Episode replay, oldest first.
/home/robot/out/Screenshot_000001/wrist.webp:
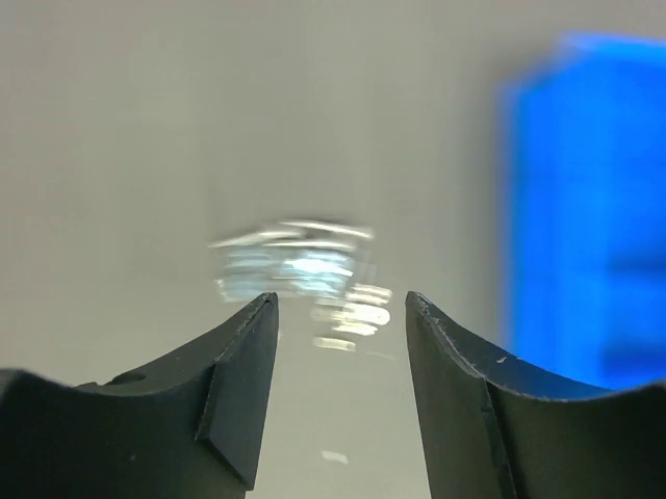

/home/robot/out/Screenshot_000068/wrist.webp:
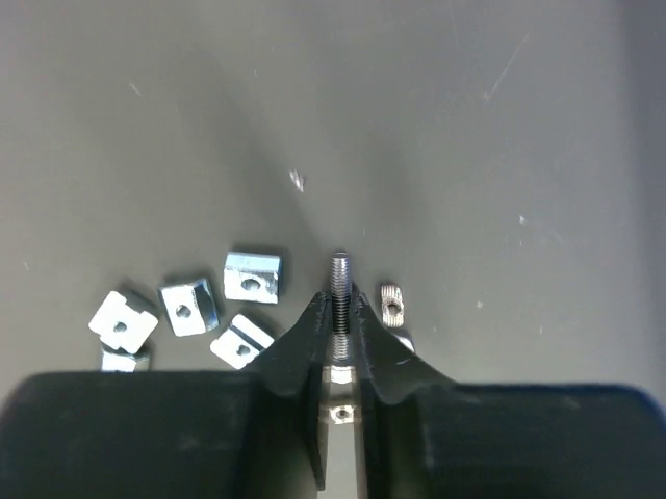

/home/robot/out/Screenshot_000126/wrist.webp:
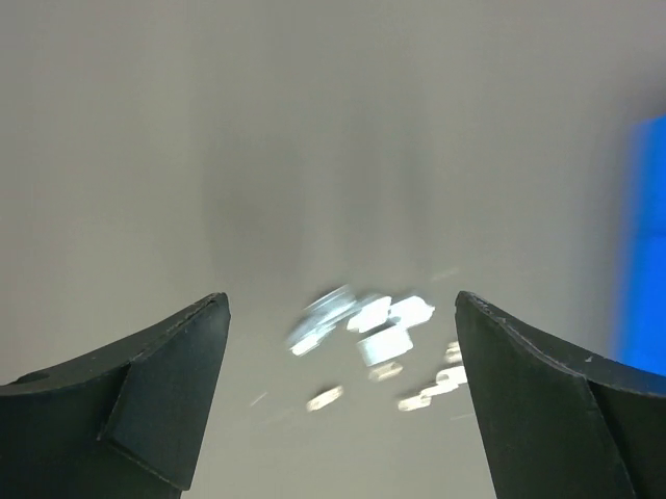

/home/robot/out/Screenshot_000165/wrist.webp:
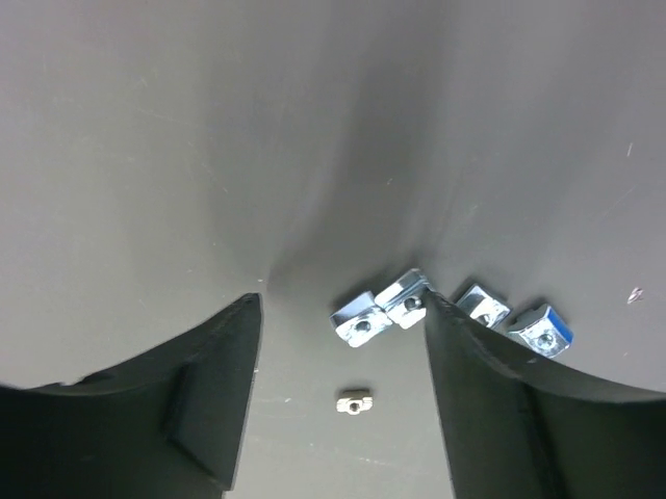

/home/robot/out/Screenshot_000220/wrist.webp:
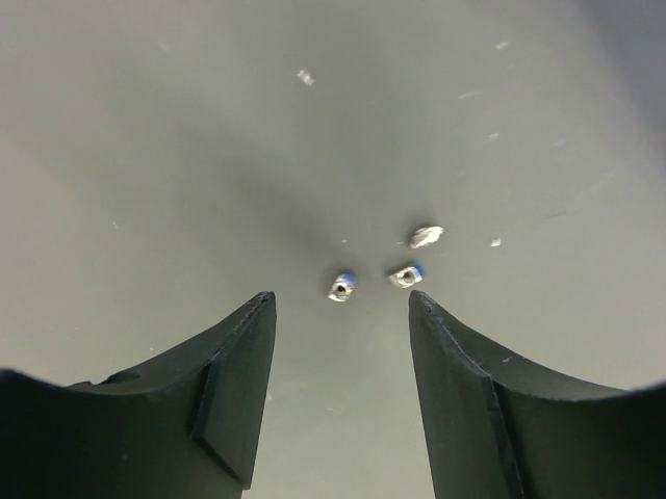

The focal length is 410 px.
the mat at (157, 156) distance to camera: 6.8 inches.
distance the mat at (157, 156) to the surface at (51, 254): 2.8 inches.
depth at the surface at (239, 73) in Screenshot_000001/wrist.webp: 12.1 inches.
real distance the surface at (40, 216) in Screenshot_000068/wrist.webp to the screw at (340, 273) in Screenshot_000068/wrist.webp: 4.3 inches.
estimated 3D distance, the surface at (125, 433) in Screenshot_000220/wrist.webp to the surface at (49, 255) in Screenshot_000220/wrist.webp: 6.8 inches.
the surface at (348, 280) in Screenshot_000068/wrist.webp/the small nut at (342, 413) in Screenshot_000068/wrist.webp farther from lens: The small nut at (342, 413) in Screenshot_000068/wrist.webp.
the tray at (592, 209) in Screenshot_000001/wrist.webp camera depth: 10.9 inches.
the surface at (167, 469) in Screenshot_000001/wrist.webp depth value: 2.5 inches.
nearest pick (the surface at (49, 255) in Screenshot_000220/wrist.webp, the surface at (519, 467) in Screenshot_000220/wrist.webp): The surface at (519, 467) in Screenshot_000220/wrist.webp.
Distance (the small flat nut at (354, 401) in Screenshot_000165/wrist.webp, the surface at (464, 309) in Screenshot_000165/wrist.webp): 2.5 inches.
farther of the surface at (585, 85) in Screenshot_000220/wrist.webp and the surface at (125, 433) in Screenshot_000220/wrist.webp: The surface at (585, 85) in Screenshot_000220/wrist.webp.
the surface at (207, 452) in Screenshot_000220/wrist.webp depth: 3.1 inches.
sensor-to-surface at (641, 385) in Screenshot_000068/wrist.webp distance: 6.3 inches.
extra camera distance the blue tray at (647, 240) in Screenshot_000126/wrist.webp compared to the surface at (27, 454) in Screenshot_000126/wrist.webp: 9.0 inches.
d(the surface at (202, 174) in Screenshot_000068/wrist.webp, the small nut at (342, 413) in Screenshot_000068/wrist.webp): 4.3 inches.
